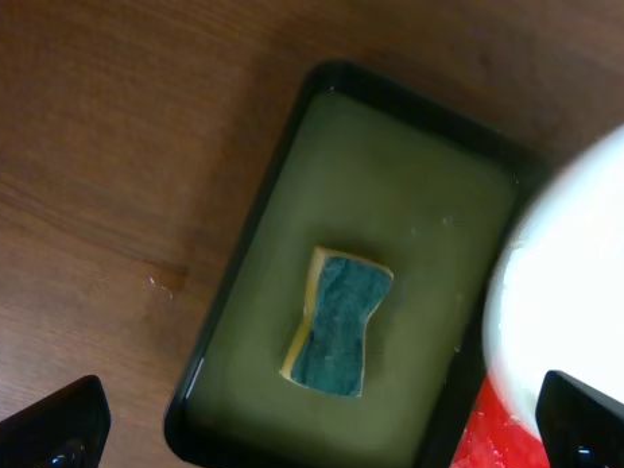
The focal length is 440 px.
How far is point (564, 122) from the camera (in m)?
0.348
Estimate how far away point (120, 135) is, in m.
0.298
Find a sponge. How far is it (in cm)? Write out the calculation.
Location: (347, 281)
Endpoints: (318, 389), (355, 256)
Size in pixels = √((355 − 318)² + (389 − 256)²) = 138 px
Real size ≈ 9.0 cm
Depth = focal length × real size / size in pixels = 440 × 9.0 / 138 = 28.7 cm
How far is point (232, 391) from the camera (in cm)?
30.6
